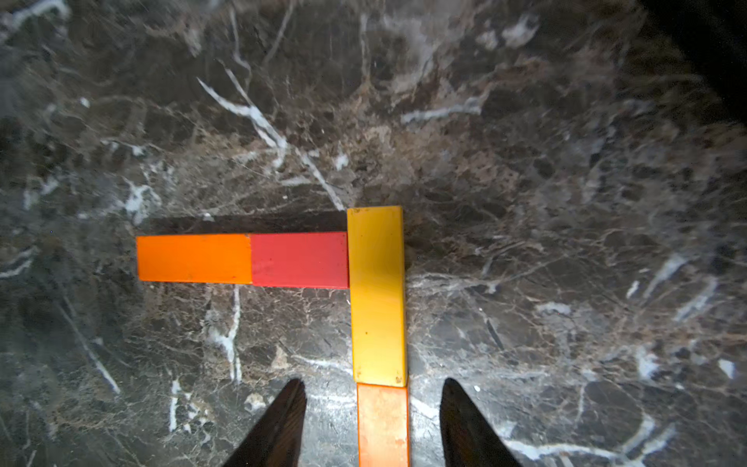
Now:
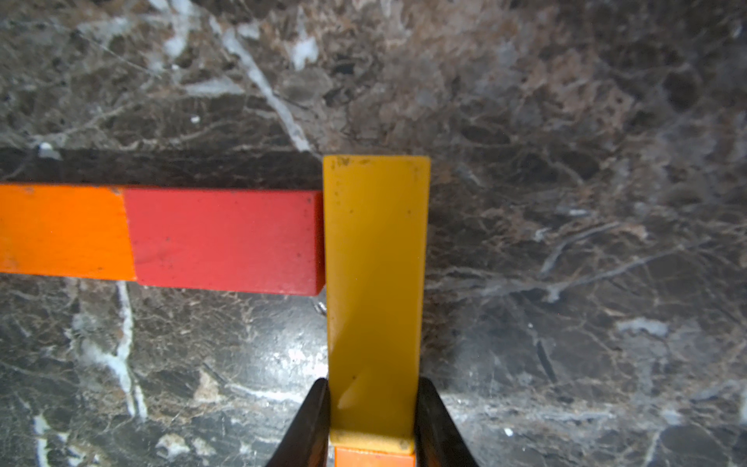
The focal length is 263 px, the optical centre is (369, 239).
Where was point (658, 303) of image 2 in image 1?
[560, 292]
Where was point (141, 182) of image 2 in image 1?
[253, 231]
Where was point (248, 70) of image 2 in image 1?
[313, 171]
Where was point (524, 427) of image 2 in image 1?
[487, 385]
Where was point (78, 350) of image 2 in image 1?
[206, 333]
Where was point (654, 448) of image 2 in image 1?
[582, 400]
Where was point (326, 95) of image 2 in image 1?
[352, 181]
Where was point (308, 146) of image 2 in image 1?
[343, 208]
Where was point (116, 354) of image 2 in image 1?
[227, 336]
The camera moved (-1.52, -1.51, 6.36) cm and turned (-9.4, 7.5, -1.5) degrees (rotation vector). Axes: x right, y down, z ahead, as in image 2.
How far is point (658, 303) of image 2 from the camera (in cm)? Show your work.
Match in image 1: (560, 292)
Lens distortion: small
Without the rotation = (560, 292) rotated by (9.4, -7.5, 1.5) degrees = (508, 250)
Shift in x = 508 - 658 = -150 px
Pixels from centre = 508 - 369 = 139 px
Depth = (focal length × move right - pixels from centre × move ahead) / shift = (263 × (-1.52) - 139 × 6.36) / (-150) = (-399.76 - 884.04) / (-150) = -1283.8 / (-150) = 8.6 cm
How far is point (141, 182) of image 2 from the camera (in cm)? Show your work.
Match in image 1: (253, 231)
Lens distortion: small
Without the rotation = (253, 231) rotated by (9.4, -7.5, 1.5) degrees = (207, 181)
Shift in x = 207 - 141 = 66 px
Pixels from centre = 207 - 369 = -162 px
Depth = (focal length × move right - pixels from centre × move ahead) / shift = (263 × (-1.52) - (-162) × 6.36) / 66 = (-399.76 - (-1030.32)) / 66 = 630.56 / 66 = 9.6 cm
